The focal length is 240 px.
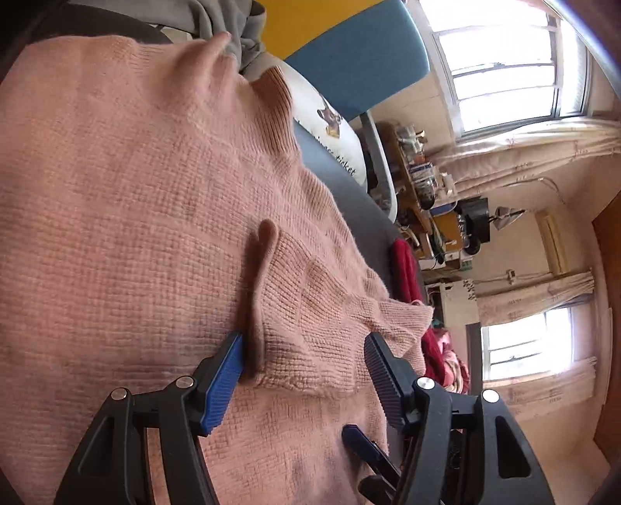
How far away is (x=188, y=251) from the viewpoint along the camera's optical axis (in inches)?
4.05

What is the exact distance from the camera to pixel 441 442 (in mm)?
46

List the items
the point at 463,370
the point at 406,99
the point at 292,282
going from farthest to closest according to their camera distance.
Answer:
the point at 463,370 → the point at 406,99 → the point at 292,282

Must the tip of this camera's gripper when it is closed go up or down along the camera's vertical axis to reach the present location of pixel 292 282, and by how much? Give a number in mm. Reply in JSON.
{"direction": "up", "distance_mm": 28}

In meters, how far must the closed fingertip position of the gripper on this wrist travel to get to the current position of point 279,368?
0.025

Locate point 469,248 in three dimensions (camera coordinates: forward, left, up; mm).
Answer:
(2014, -1664, 234)

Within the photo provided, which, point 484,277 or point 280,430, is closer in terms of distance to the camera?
point 280,430

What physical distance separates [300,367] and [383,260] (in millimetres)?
308

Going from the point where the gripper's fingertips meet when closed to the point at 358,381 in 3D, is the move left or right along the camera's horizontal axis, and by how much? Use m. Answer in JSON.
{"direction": "right", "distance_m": 0.044}

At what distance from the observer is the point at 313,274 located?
17.1 centimetres

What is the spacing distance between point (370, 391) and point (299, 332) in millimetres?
154

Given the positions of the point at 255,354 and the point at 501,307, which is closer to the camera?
the point at 255,354

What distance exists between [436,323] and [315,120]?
2574 millimetres

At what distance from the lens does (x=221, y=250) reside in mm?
119

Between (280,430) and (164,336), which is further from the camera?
(280,430)

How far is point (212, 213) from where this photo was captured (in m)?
0.117

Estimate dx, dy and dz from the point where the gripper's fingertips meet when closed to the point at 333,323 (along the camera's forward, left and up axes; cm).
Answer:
(4.9, -2.2, -0.5)

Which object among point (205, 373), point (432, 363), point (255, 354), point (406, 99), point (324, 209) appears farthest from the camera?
point (406, 99)

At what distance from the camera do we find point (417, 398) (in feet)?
0.229

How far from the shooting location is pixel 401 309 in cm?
26.8

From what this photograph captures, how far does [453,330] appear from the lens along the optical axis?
7.708 ft

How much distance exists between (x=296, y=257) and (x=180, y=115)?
0.387 ft

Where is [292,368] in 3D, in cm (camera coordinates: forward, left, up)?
(11.9, 0.6, -5.1)

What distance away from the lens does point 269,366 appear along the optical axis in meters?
0.111

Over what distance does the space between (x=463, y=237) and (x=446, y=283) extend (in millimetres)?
777

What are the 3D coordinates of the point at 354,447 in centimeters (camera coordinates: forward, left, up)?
(17.5, -4.5, -16.3)

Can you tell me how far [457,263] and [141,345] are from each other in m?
2.831
